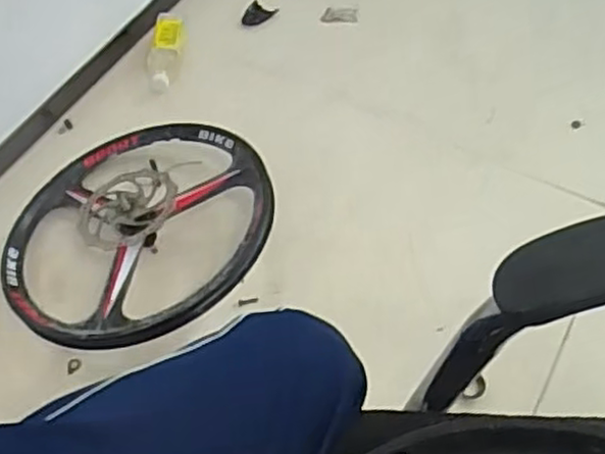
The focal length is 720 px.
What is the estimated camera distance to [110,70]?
1.344 m

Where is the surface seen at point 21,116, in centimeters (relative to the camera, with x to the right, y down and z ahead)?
(-49.0, -19.2, 127.6)

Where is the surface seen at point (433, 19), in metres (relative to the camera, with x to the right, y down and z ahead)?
(0.245, -0.388, 1.352)

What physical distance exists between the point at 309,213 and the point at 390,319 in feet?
0.811

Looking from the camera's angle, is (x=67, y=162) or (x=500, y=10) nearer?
(x=67, y=162)

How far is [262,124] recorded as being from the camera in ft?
4.261

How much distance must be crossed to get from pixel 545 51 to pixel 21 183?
3.107 ft

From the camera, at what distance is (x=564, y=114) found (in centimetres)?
125.9

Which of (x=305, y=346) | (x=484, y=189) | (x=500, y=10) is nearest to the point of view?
(x=305, y=346)

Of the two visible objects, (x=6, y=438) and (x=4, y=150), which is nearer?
(x=6, y=438)

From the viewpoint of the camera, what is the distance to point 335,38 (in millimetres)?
1456

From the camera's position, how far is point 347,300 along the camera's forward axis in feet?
4.223

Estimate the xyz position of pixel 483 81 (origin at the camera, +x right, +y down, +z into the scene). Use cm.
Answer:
(32.1, -25.9, 128.1)

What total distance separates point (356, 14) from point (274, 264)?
1.774ft

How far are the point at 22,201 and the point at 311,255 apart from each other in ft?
1.562

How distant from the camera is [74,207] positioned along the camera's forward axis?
1185mm

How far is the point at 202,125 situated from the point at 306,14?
1.410ft

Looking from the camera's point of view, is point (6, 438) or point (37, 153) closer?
point (6, 438)

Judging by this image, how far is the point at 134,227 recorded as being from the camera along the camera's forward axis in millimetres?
1048

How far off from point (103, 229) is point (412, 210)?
1.653 ft

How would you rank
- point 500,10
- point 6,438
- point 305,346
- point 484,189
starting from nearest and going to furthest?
point 6,438, point 305,346, point 484,189, point 500,10

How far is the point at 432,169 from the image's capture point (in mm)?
1230

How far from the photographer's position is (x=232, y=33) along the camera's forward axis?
1435mm
